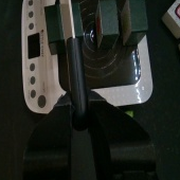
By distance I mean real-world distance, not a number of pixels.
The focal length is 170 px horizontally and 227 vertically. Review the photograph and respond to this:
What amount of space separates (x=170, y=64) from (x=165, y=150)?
3.96 inches

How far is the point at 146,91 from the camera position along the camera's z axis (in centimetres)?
23.8

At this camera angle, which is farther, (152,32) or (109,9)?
(152,32)

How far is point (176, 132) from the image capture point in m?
0.26

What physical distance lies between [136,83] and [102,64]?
0.05 m

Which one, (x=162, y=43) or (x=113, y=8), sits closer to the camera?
(x=113, y=8)

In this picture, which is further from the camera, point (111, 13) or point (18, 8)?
point (18, 8)

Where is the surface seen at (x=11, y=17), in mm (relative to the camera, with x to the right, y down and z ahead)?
(-139, -96, 276)

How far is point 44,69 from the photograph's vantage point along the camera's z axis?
23.7 centimetres

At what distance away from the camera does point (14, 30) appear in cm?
27.3

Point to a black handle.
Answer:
(78, 76)

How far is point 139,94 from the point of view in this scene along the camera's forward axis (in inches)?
9.33

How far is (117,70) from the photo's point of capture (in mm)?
244

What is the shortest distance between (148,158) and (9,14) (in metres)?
0.29

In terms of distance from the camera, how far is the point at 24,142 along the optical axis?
0.25 m

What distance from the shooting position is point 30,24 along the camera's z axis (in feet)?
0.83

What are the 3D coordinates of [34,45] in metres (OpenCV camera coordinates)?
(-0.085, -0.050, 0.244)

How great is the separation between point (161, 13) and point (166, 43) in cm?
4.2
